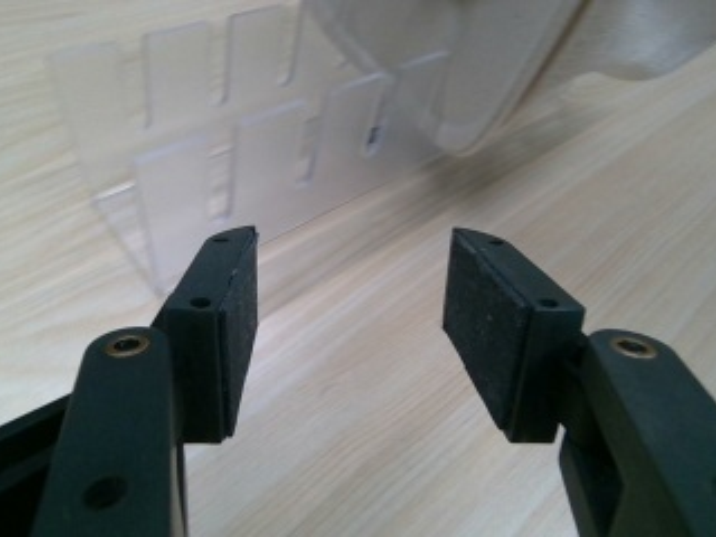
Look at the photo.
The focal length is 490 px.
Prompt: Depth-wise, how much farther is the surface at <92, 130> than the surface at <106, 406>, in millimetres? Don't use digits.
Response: One hundred thirty-four millimetres

